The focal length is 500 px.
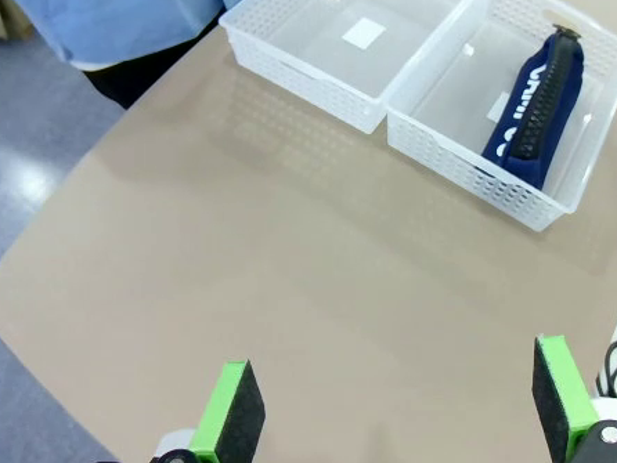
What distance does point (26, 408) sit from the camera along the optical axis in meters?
1.310

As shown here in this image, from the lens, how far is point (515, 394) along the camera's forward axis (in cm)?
42.8

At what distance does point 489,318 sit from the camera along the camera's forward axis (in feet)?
1.509

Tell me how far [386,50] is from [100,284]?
43.3 centimetres

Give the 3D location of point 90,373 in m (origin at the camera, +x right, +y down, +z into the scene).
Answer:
(-0.216, 0.139, 0.451)

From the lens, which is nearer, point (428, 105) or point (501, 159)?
point (501, 159)

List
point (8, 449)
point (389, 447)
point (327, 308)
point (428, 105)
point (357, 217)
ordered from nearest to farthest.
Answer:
point (389, 447), point (327, 308), point (357, 217), point (428, 105), point (8, 449)

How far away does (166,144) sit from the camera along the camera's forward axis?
55.0cm

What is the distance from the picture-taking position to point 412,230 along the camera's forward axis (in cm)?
50.0

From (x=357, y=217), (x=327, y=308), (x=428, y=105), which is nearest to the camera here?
(x=327, y=308)

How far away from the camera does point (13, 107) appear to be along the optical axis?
5.793 ft

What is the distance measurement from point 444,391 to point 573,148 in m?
0.326

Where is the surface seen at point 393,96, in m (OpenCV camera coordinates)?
(0.083, -0.135, 0.482)

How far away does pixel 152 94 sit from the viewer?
0.580 meters

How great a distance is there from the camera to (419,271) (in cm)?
48.2

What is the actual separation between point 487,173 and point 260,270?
241 millimetres

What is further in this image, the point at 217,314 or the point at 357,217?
the point at 357,217

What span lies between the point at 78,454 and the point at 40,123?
119.6 centimetres

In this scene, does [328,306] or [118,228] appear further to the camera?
[118,228]

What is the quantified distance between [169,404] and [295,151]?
0.291 meters

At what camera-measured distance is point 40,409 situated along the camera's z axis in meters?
1.309

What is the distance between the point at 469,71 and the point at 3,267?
60.2 centimetres

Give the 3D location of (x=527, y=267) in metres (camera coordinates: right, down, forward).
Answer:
(0.223, 0.038, 0.478)
